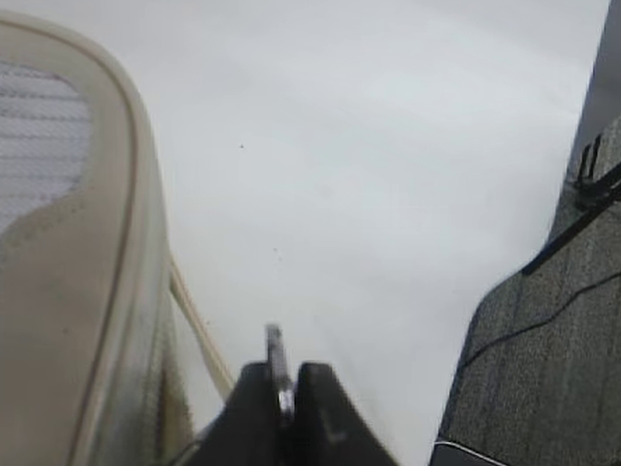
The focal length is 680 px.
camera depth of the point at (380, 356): 12.3 inches
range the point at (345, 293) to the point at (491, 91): 5.9 inches
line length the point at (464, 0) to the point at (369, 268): 7.2 inches
